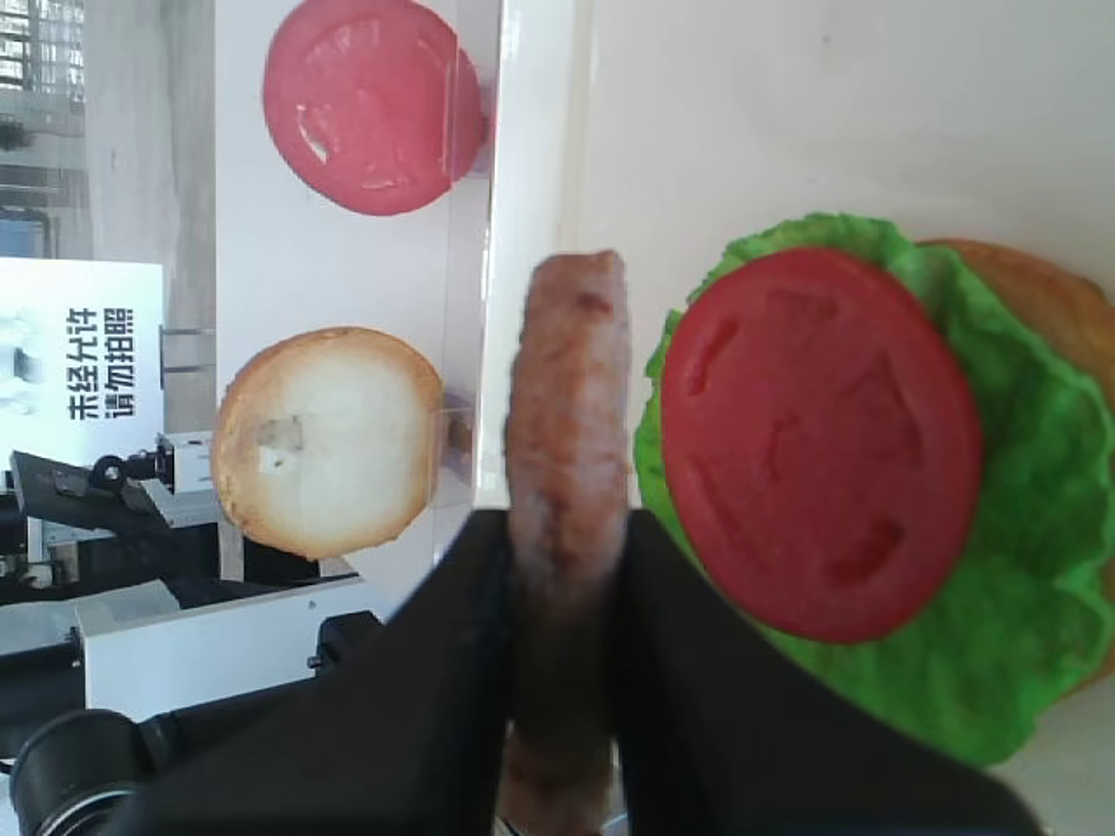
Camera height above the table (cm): 17.2
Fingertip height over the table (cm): 10.4
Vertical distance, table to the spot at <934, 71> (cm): 0.0
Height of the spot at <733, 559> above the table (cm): 2.8
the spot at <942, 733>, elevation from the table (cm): 1.8
